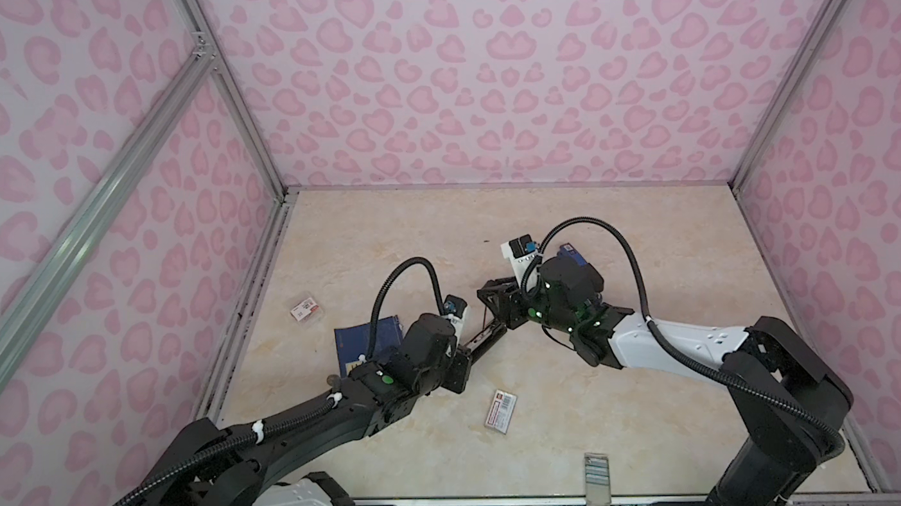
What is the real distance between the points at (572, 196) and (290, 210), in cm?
70.8
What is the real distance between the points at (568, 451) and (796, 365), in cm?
45.2
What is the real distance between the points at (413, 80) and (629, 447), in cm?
83.0
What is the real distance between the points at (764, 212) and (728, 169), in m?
0.140
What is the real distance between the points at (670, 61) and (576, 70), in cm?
19.8
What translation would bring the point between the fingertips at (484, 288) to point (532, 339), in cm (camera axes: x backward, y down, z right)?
-9.7, 11.4, 9.6
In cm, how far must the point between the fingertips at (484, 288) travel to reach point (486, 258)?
22.2
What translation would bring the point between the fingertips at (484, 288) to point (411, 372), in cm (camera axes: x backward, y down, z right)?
21.7, 8.6, -10.0
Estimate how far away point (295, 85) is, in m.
1.035
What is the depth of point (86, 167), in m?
0.684
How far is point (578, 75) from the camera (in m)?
1.035
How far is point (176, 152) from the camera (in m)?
0.882
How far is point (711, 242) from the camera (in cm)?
112.9
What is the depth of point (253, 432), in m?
0.471
